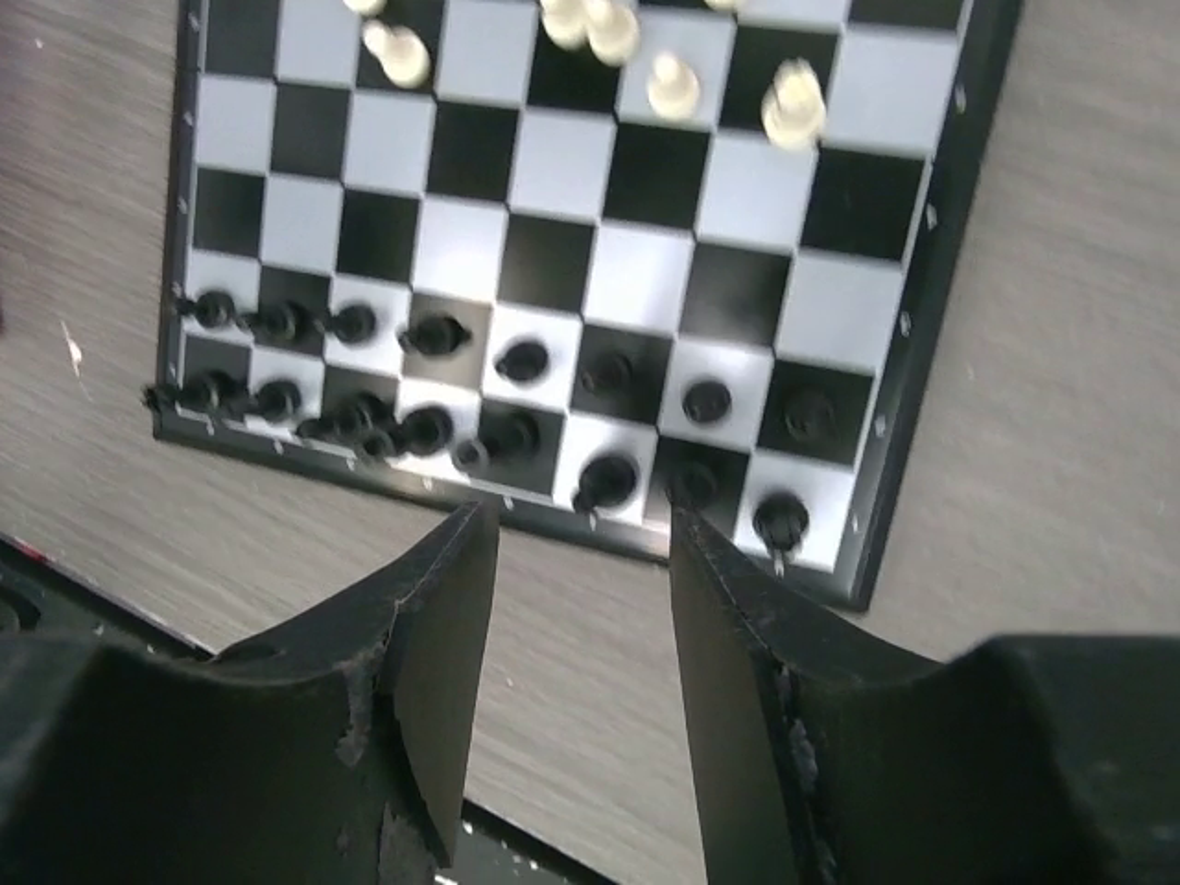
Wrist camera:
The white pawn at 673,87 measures 1.6 centimetres across.
